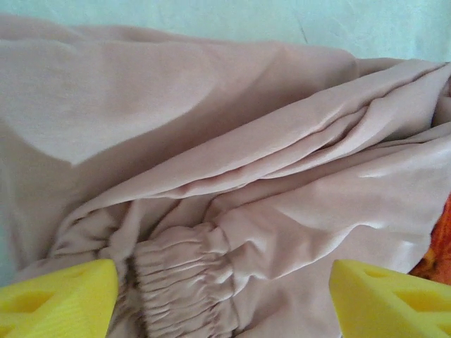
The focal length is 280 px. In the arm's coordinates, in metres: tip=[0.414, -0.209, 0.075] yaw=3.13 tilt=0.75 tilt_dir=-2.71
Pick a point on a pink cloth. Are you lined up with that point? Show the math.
Pink cloth: at (224, 168)
Going straight down, the gripper lands at: (182, 248)
Gap right in the picture: about 0.017 m
Gap up in the picture: about 0.032 m
Picture right, in the arm's axes = (cos(yaw), sin(yaw)) = (cos(3.13), sin(3.13)) = (-1.000, 0.012)
Picture up, in the arm's axes = (-sin(yaw), cos(yaw)) = (-0.012, -1.000)
Move = gap right * picture right + gap up * picture up = 0.017 * (-1.000, 0.012) + 0.032 * (-0.012, -1.000) = (-0.017, -0.032) m
Goal = tip + move = (0.414, -0.209) + (-0.017, -0.032) = (0.397, -0.241) m
Distance to move = sqrt((-0.017)^2 + (-0.032)^2) = 0.036 m
Lined up (within 0.02 m)? 0.036 >= 0.02, so no
